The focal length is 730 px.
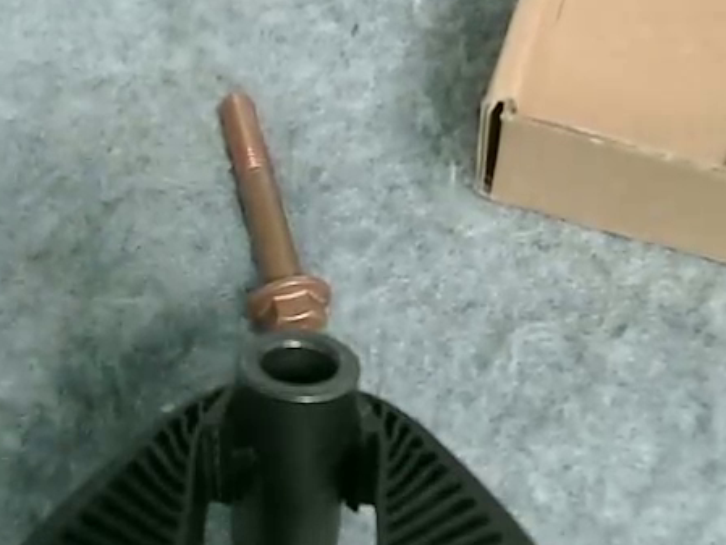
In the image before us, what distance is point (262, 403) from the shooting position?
0.355ft

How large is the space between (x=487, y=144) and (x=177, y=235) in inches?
3.35

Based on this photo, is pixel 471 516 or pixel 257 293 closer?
pixel 471 516

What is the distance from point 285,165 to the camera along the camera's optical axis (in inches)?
7.96

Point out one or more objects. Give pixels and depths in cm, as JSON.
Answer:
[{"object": "black sleeve", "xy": [298, 503], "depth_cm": 11.6}, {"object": "loose bolt", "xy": [265, 206], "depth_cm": 18.9}]

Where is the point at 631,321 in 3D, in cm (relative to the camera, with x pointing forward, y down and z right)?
(17.5, 1.1, 6.3)

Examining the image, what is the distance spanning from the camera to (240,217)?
19.6 cm

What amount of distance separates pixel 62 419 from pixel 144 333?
28 millimetres

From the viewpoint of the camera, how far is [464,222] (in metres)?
0.190

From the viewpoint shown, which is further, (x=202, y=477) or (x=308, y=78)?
(x=308, y=78)

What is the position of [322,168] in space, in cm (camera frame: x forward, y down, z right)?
(20.1, -2.9, -1.1)

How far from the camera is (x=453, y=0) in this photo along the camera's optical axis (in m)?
0.223

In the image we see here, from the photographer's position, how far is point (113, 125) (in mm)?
214

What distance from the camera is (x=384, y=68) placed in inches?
8.42

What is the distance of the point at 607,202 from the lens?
171 millimetres

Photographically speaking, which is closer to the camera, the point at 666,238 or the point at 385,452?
the point at 385,452

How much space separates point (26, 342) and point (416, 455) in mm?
122
